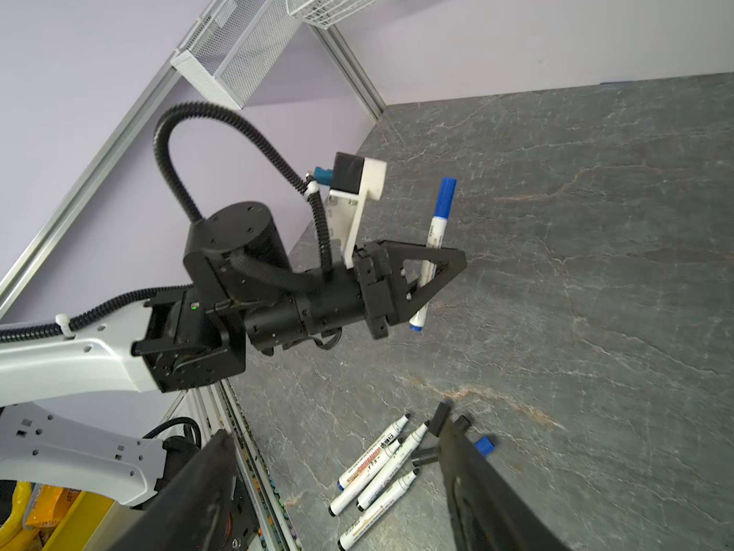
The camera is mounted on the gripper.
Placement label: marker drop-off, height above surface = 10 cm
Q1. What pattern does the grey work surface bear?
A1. The grey surface bears a stone-like pattern with irregular, lighter and brownish veins.

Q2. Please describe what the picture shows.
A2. A robotic arm holds a white and blue marker upright in its gripper above a grey surface, on which further markers and caps lie.

Q3. Report the depth value at the loose pens at pixel (x=376, y=467). A rough figure will do. Spell it out.
A3. three hundred ninety-two millimetres

Q4. Work out whether the spot at pixel (x=397, y=204) or the spot at pixel (x=433, y=363) is the more distant one.
A4. the spot at pixel (x=397, y=204)

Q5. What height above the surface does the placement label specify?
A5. 10 cm

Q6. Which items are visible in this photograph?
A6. The photograph shows a black and white robotic arm, several markers, separate marker caps, white mesh baskets, and a dark grey surface.

